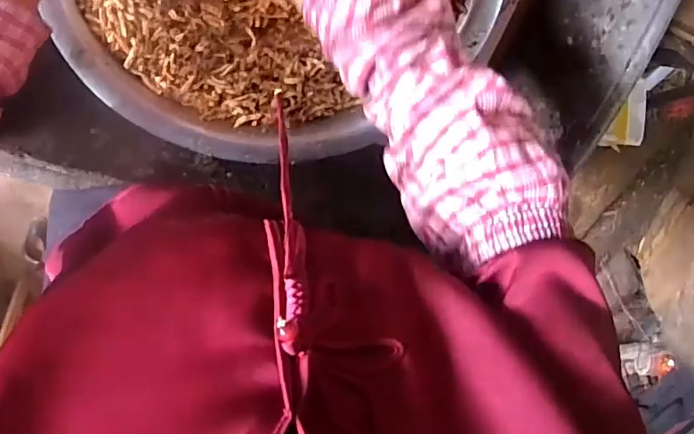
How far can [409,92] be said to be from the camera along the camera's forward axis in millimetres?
337

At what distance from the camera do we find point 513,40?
0.61 m

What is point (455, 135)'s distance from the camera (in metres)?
0.32

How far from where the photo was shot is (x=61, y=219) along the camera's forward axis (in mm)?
475

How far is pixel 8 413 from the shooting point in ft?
0.61

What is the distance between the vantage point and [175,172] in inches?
20.48

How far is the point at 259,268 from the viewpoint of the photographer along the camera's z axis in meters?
0.26

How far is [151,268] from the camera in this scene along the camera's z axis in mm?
257
